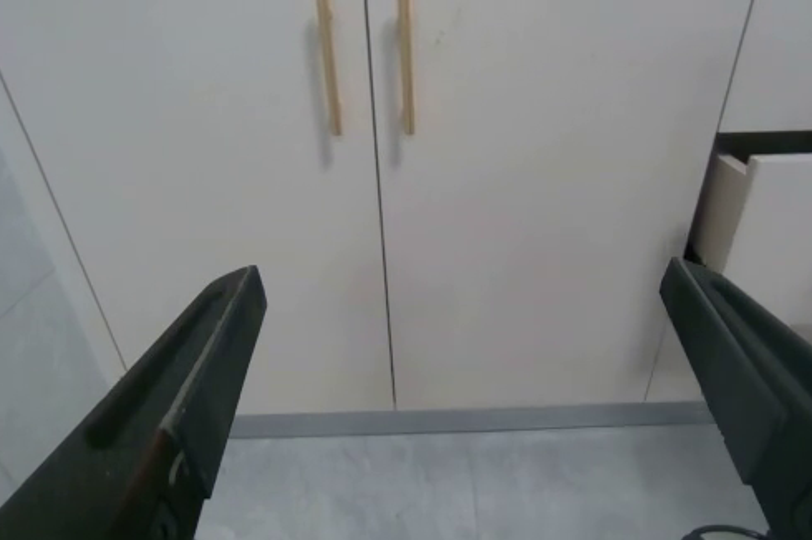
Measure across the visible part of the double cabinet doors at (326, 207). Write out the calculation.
Actual size ≈ 76.4 cm
Opposite edges: (58, 207), (695, 207)
Apparent size = 695 − 58 = 637 px
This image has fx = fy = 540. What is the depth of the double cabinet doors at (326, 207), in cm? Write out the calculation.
Distance = focal length × actual size / apparent size = 540 × 76.4 / 637 = 64.8 cm
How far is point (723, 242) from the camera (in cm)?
67.4
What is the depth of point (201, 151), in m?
0.598
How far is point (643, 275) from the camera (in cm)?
72.2
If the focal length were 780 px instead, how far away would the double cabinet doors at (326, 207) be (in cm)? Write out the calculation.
Distance = focal length × actual size / apparent size = 780 × 76.4 / 637 = 93.6 cm
